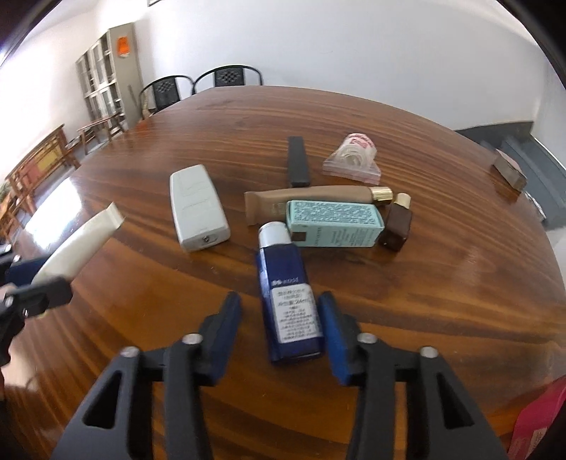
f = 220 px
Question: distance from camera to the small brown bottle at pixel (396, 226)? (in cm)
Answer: 14 cm.

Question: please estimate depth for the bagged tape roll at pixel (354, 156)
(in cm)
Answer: 19 cm.

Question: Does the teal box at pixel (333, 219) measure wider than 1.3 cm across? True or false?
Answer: True.

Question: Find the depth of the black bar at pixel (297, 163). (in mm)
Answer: 179 mm.

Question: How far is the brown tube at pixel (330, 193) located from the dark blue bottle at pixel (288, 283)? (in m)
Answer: 0.08 m.

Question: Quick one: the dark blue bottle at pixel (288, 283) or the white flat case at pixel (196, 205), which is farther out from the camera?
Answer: The white flat case.

